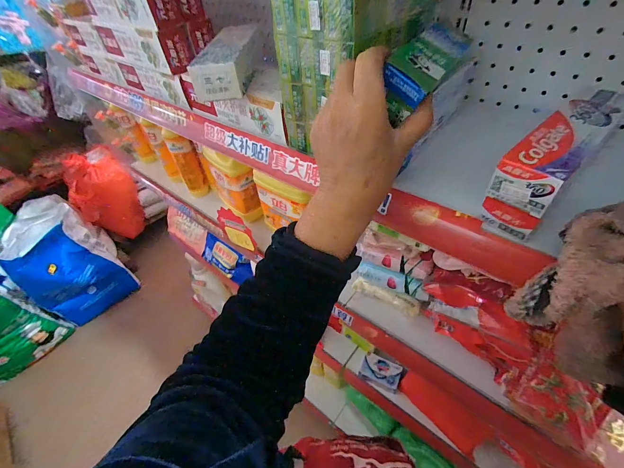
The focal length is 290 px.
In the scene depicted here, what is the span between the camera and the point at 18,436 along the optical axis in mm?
1435

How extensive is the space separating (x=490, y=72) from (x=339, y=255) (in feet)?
1.304

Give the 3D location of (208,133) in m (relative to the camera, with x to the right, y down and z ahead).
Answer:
(-0.168, -0.163, 0.473)

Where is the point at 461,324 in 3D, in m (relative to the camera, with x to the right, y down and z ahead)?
(0.239, 0.144, 0.465)

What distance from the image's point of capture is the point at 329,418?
107.8 cm

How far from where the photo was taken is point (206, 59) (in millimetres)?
367

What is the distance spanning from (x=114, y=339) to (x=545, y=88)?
214.8 cm

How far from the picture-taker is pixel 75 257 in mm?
1403

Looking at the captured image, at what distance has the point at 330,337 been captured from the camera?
848 mm

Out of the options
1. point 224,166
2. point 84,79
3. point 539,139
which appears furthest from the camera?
point 84,79

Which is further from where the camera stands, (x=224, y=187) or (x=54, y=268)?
(x=54, y=268)

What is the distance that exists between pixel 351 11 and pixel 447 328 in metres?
0.442

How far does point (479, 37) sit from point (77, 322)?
1.981 meters

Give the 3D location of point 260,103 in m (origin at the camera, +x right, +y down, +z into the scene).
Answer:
(-0.069, -0.174, 0.391)

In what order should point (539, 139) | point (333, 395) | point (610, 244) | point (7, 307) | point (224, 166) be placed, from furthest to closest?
point (7, 307) > point (333, 395) > point (224, 166) > point (539, 139) > point (610, 244)

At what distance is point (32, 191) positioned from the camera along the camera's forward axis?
6.017 feet

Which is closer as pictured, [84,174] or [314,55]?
[314,55]

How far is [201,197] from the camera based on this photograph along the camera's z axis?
0.861 metres

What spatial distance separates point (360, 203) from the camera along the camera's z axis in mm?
241

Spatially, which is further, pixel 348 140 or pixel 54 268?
pixel 54 268

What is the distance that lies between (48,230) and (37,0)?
3.107ft

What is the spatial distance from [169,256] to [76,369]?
0.762 meters

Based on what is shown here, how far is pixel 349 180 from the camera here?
0.235 meters
